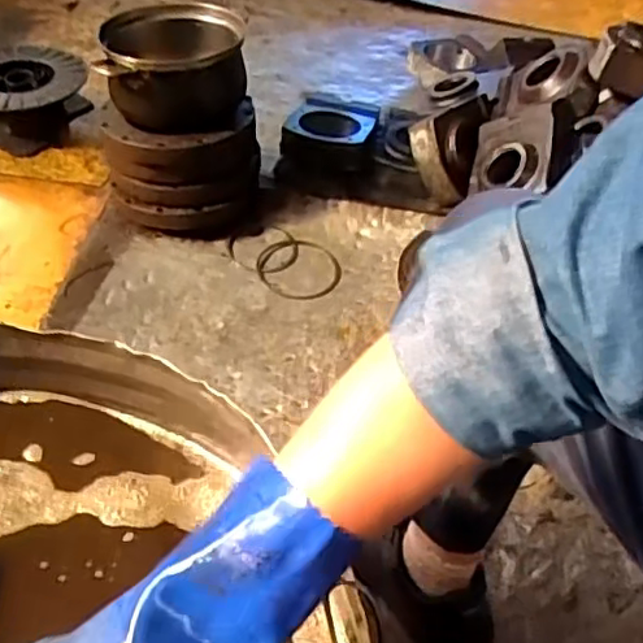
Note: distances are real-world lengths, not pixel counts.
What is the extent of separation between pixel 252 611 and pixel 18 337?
1.107ft

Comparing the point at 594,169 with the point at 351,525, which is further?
the point at 351,525

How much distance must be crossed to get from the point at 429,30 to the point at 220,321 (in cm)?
90.7

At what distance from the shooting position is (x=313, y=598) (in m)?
0.363

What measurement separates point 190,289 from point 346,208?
29.9 centimetres

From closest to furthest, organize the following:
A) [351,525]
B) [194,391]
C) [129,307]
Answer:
[351,525] → [194,391] → [129,307]

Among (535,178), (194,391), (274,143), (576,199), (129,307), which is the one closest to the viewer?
(576,199)

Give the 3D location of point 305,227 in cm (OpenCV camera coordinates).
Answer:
(-2.6, -15.2, 124.5)

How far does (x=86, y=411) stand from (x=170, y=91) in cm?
61.1

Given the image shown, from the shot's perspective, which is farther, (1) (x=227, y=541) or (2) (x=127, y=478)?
(2) (x=127, y=478)

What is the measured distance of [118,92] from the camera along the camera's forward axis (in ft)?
3.560

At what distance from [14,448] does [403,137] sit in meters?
0.930

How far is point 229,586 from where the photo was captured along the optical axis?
355mm

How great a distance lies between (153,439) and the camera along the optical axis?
0.636 metres

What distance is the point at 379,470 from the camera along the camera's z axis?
0.350 m

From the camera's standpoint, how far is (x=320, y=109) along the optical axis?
135.9 cm

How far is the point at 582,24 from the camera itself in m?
1.902

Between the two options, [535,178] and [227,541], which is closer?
[227,541]

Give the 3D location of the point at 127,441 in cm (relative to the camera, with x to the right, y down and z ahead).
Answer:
(-16.4, 10.2, 63.3)

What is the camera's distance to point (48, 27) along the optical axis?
1.668 metres

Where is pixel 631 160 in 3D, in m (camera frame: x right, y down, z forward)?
(0.121, -0.062, 0.298)

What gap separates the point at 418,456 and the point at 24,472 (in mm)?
393

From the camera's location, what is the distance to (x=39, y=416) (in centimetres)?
64.4
